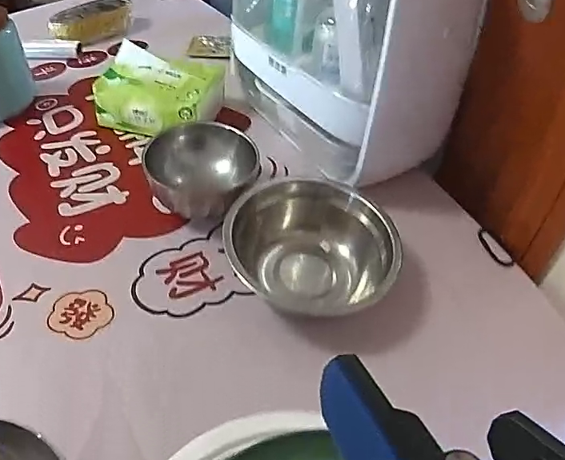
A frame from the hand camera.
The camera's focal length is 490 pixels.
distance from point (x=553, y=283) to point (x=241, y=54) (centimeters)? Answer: About 43.4 centimeters, straight-line.
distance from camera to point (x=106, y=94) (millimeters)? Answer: About 524 millimeters.
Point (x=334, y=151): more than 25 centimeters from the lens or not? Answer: Yes
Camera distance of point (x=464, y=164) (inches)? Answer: Roughly 21.7 inches from the viewpoint.
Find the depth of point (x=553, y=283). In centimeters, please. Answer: Point (x=553, y=283) sits about 47.2 centimeters away.
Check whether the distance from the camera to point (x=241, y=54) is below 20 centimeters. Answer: No
